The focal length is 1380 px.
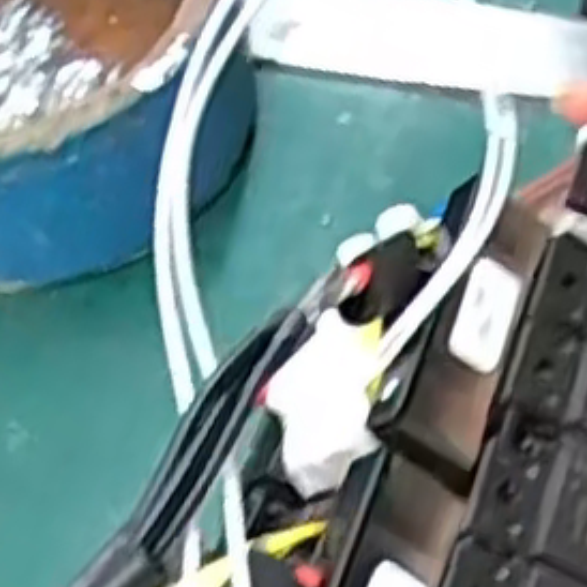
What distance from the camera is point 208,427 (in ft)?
0.651

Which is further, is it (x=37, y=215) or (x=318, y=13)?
(x=318, y=13)

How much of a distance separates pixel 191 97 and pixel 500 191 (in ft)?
0.171

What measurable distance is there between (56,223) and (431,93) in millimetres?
117

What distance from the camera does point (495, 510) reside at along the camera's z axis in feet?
0.665

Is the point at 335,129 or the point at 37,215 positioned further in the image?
the point at 335,129

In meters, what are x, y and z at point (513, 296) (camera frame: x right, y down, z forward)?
(0.040, 0.001, 0.249)

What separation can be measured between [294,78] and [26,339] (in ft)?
0.356

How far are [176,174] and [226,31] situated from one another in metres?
0.023

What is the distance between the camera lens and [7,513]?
0.334 m

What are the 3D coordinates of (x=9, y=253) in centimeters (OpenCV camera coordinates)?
(-7.2, -1.0, 35.2)

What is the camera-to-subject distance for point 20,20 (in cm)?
41.0

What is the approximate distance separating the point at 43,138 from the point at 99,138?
1.4cm

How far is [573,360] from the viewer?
0.215m

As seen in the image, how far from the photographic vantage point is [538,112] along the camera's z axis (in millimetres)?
386

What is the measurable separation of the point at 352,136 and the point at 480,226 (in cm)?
16.7

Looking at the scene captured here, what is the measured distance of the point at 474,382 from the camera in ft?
0.791

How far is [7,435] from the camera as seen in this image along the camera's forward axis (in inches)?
13.54

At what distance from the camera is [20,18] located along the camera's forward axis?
411mm

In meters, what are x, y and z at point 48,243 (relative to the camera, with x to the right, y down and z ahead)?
(-0.061, -0.013, 0.345)
